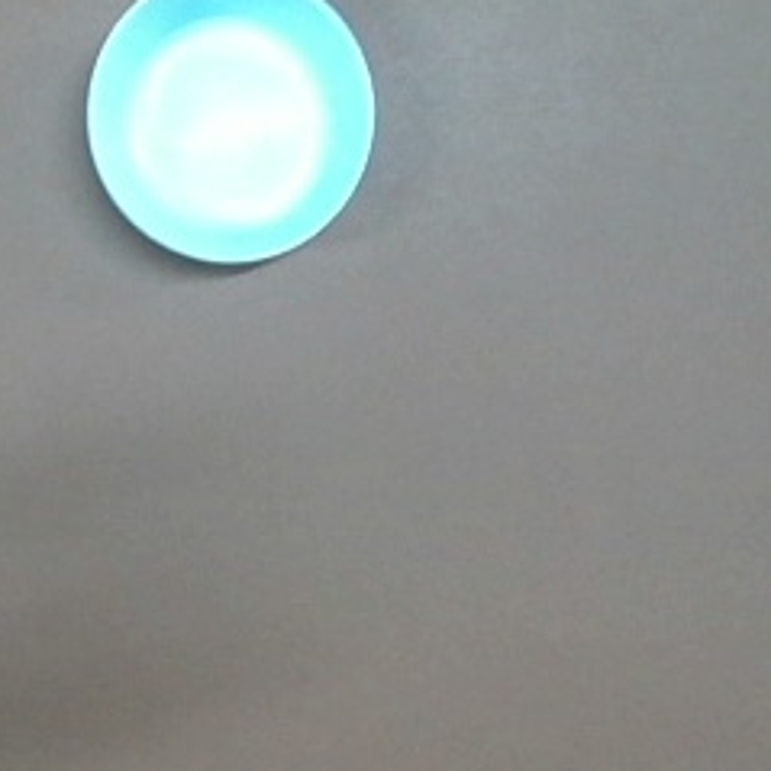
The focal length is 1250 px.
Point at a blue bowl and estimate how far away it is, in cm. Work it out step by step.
Location: (227, 91)
Edge pixels: (88, 114), (372, 114)
Size in the image = 372 - 88 = 284 px
Real size ≈ 12.2 cm
Distance from the camera = focal length · real size / size in the image = 1250 · 12.2 / 284 = 53.7 cm
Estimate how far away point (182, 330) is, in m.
0.58
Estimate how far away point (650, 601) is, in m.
0.61
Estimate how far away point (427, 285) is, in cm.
57.9
